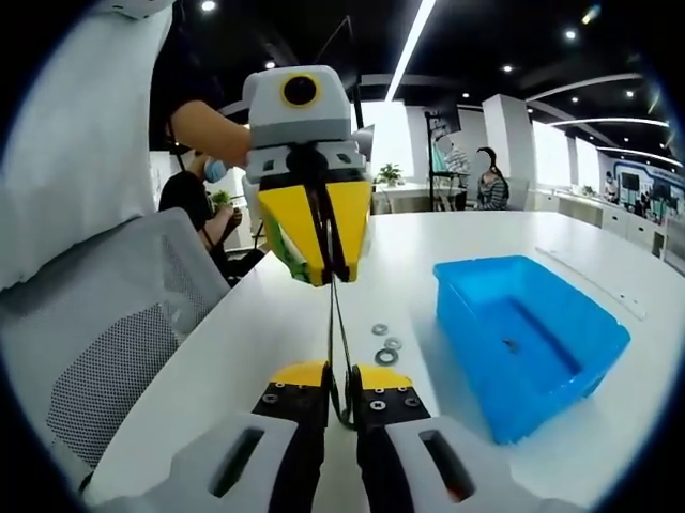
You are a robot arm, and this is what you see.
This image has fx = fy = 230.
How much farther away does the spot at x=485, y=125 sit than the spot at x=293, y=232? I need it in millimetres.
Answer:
My estimate is 3353 mm.
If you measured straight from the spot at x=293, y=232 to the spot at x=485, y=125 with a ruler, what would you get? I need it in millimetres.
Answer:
Straight line: 5333 mm.
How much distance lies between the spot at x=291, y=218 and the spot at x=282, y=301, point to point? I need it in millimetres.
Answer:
216 mm or so.
